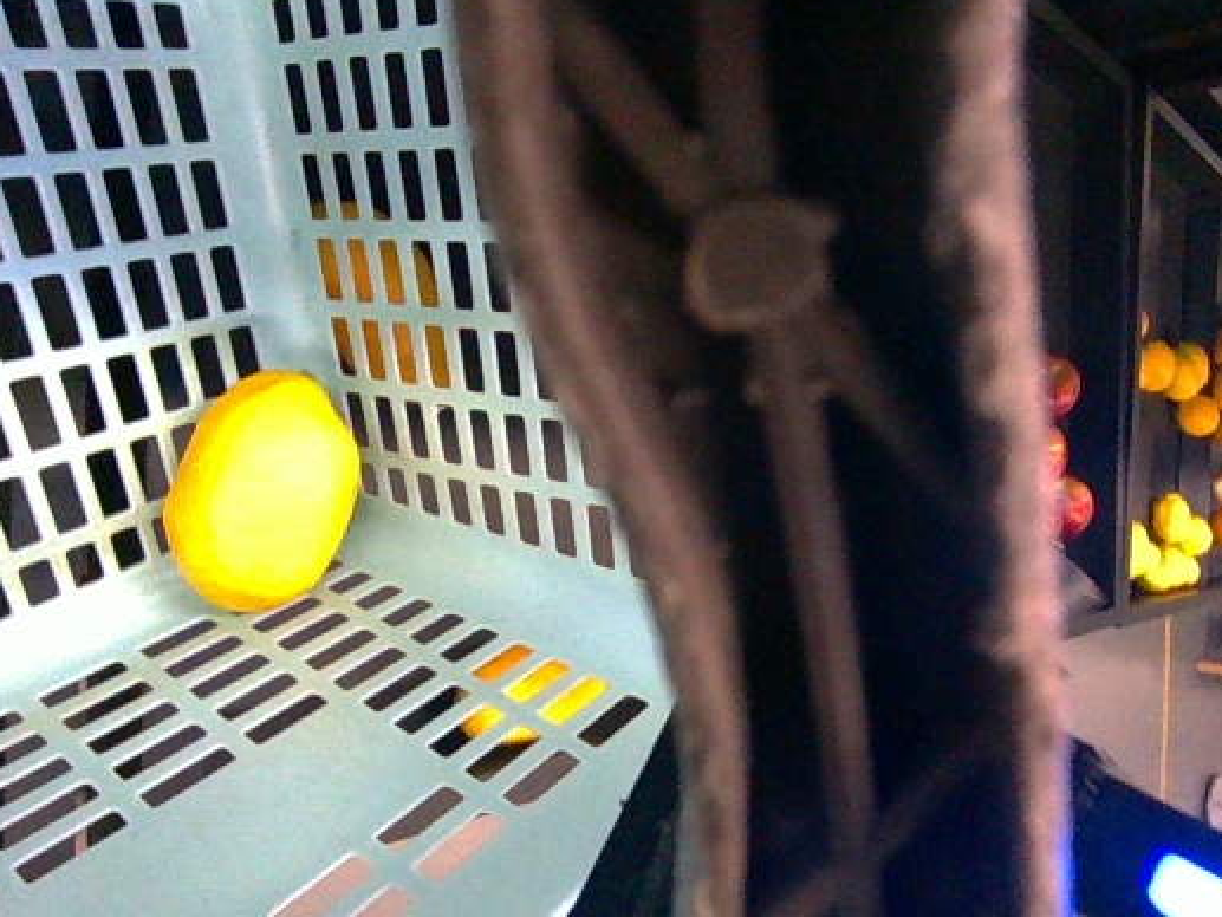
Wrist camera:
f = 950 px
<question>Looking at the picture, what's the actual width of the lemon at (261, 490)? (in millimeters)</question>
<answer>57</answer>
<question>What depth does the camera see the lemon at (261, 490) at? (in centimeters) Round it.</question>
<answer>30</answer>
